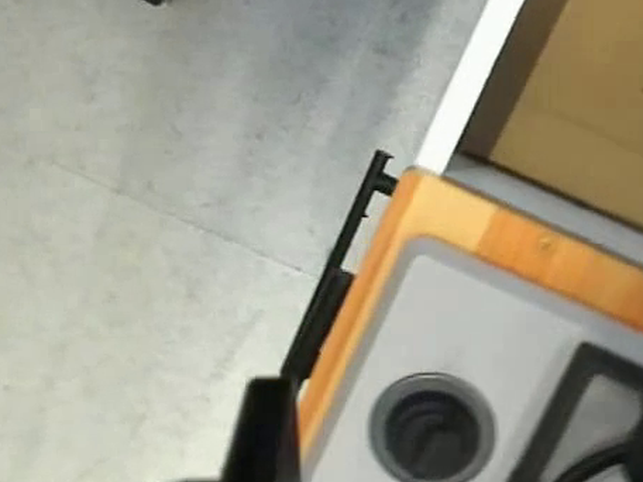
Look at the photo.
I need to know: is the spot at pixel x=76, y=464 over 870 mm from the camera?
Yes
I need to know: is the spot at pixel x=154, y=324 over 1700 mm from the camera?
No
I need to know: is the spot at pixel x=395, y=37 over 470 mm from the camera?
Yes
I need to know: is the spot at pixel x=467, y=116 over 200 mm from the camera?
Yes
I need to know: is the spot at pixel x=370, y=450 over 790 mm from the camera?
No
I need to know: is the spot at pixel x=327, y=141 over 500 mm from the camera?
Yes
